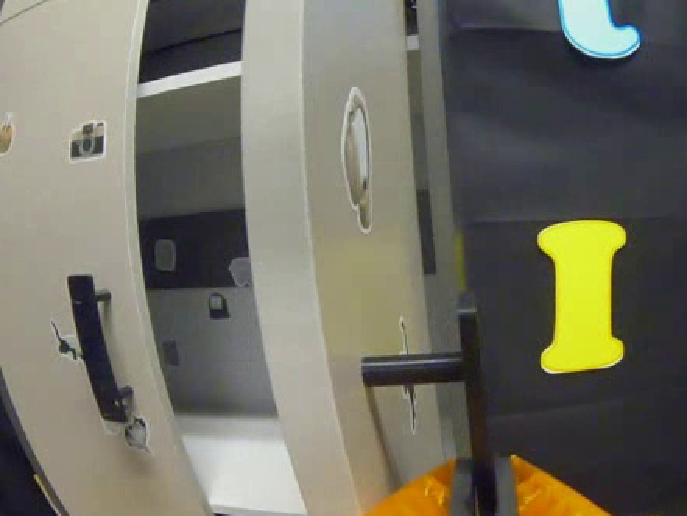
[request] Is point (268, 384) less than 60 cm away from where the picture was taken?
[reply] no
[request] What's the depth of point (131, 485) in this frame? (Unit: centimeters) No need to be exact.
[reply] 43
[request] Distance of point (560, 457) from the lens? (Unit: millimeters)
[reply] 839
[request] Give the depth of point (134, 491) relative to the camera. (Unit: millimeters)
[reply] 431
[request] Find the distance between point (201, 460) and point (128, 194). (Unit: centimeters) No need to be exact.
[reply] 35
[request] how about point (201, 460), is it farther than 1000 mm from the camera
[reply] no
